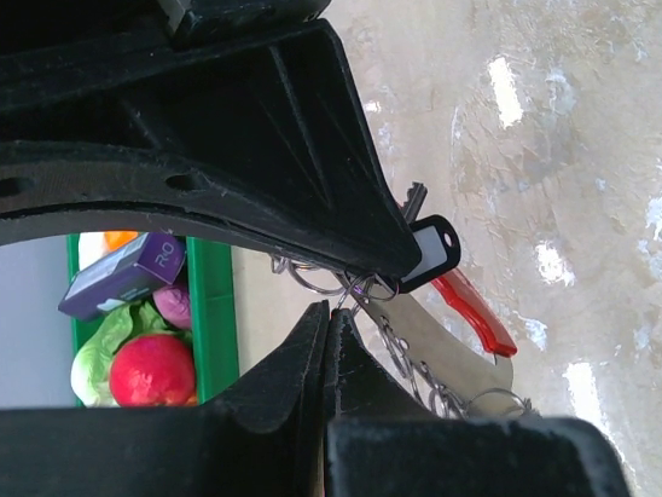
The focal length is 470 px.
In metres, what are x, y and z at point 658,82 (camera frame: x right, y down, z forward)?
(0.220, -0.111, 0.298)

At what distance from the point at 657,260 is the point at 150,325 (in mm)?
465

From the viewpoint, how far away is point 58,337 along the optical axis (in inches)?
24.35

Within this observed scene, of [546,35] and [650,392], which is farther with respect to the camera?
[546,35]

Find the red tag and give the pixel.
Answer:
[476, 312]

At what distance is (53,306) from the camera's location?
0.621 metres

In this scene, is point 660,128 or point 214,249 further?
point 214,249

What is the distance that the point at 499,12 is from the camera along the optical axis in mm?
355

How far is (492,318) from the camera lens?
0.666 feet

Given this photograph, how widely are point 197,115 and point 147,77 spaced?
20mm

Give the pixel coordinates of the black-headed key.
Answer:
(429, 249)

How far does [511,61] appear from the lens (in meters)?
0.351

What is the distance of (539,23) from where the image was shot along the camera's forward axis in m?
0.338

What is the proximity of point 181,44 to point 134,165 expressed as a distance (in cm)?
3.0

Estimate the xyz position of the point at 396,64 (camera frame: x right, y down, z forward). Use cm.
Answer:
(5.8, -16.2, 40.7)

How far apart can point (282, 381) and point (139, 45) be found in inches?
2.87

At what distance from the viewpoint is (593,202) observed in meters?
0.323

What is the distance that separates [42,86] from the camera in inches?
3.29

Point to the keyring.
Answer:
(352, 292)
